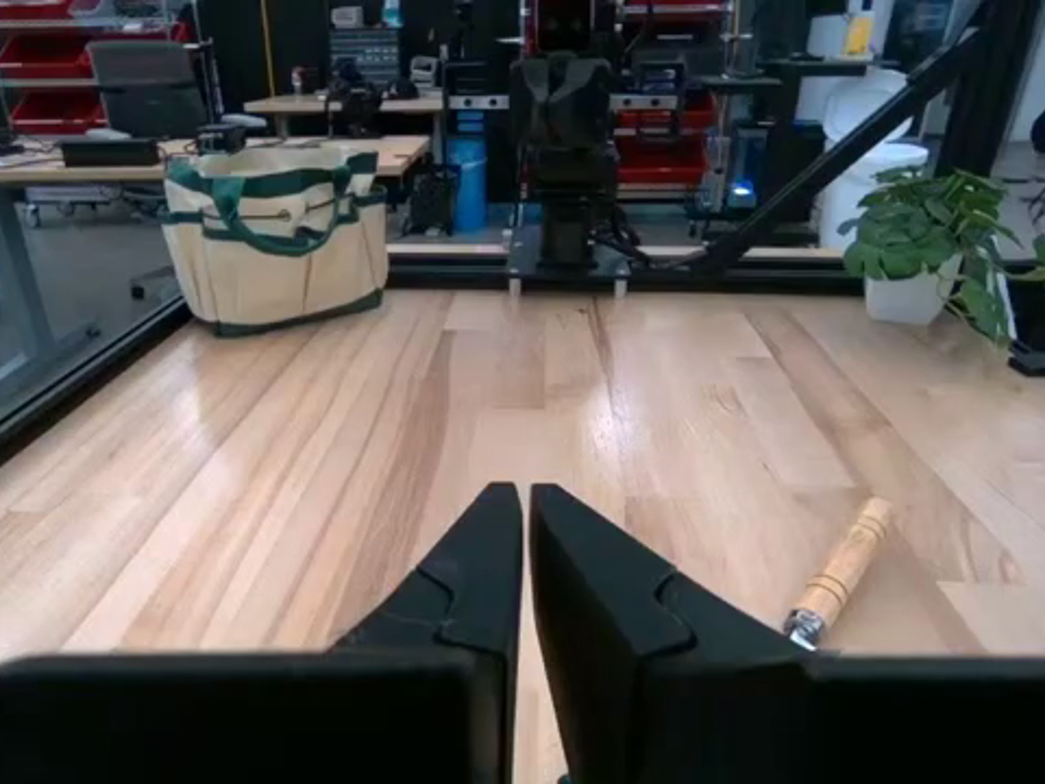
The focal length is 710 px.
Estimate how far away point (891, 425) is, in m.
0.47
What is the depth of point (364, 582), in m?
0.34
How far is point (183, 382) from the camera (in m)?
0.55
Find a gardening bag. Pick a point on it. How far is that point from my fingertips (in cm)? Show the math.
Where the fingertips would meet: at (528, 521), depth: about 11.0 cm
Gardening bag: at (275, 221), depth: about 58.2 cm
Forward = object depth - fingertip depth = 58.2 - 11.0 = 47.2 cm
Right of the fingertips: about -16.5 cm
Down from the fingertips: about -16.6 cm
Total distance = sqrt(forward^2 + right^2 + down^2) = sqrt(47.2^2 + (-16.5)^2 + (-16.6)^2) = 52.7 cm
